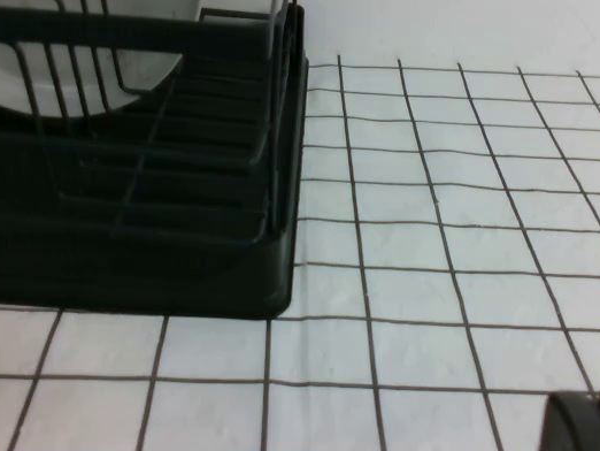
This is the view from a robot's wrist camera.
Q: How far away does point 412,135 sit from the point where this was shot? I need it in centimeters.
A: 51 cm
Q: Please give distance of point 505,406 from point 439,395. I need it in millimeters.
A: 31 mm
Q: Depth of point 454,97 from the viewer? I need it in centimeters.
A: 56 cm
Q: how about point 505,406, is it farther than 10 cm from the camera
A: Yes
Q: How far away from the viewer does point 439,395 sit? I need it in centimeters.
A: 33 cm
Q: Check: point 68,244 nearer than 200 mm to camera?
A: No
